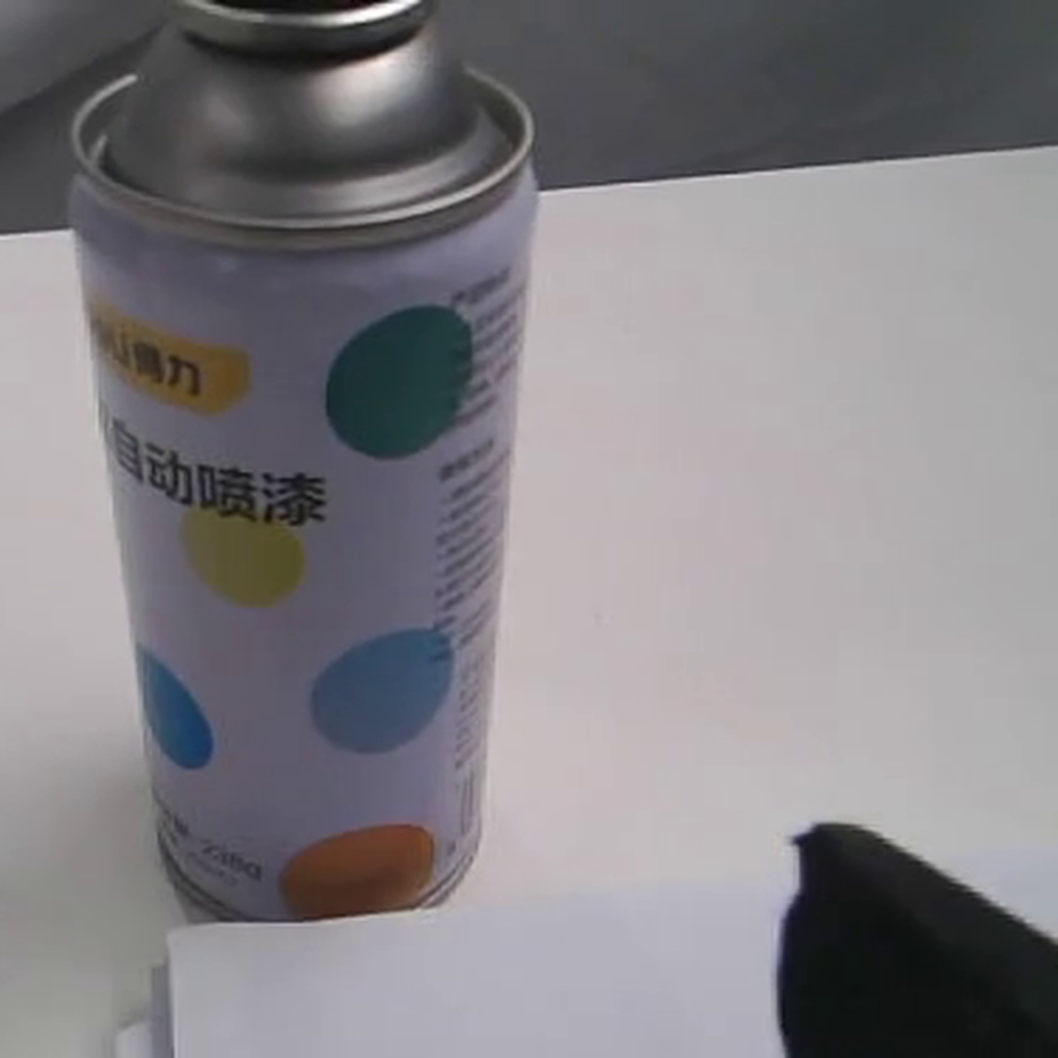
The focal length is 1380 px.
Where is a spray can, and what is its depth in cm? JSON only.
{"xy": [302, 209], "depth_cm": 15.3}
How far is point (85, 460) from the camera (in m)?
0.345
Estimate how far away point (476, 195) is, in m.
0.157
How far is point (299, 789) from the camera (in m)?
0.209
